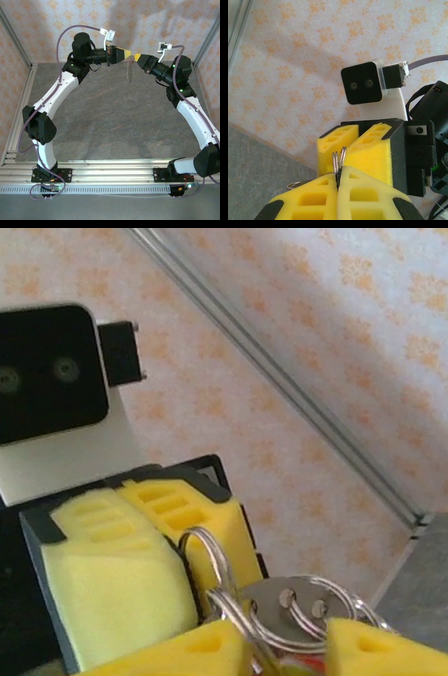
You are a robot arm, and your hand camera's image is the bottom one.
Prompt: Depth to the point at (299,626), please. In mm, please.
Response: Roughly 108 millimetres from the viewpoint.

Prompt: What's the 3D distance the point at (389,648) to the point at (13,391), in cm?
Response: Straight line: 13.9 centimetres.

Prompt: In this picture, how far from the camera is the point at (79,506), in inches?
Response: 5.9 inches.

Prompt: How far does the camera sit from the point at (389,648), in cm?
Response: The point at (389,648) sits about 7.5 centimetres away.

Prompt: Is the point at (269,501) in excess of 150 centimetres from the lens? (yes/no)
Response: No.

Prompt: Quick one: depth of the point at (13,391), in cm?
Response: It's about 17.1 centimetres away.

